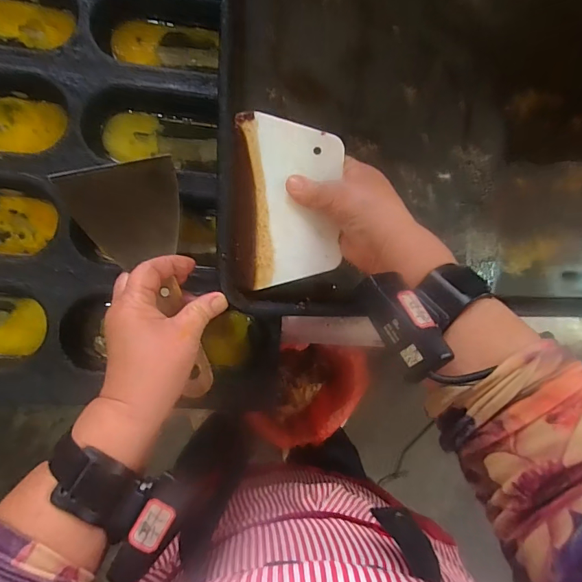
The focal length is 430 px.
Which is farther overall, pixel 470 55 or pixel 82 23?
pixel 470 55

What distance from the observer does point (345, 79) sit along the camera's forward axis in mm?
427

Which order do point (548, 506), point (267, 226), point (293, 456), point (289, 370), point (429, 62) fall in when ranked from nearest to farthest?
point (548, 506) → point (267, 226) → point (429, 62) → point (289, 370) → point (293, 456)

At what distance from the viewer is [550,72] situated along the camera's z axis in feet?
1.58

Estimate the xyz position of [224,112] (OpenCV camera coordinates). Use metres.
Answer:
(-0.055, -0.146, 0.348)

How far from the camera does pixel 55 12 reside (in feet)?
1.38

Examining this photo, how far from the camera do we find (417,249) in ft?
1.02

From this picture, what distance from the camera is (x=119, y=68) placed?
39.2cm

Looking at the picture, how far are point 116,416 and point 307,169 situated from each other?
0.24m

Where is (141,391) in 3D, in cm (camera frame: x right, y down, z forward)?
(-9.9, 6.7, 28.2)

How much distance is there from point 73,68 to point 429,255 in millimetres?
360

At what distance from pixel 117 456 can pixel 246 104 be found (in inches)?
12.27

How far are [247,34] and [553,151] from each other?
351 millimetres

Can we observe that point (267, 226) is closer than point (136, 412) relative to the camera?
No

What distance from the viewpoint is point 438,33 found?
44.5 cm

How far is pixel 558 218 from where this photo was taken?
474mm

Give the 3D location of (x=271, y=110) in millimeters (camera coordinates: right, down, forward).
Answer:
(-18, -170, 401)

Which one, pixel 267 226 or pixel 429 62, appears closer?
pixel 267 226

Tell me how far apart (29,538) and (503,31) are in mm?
612

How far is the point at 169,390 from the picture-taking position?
0.962 feet

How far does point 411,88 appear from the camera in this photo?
1.447ft

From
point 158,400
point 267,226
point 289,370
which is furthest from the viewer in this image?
point 289,370

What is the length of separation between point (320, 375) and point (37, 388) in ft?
2.30
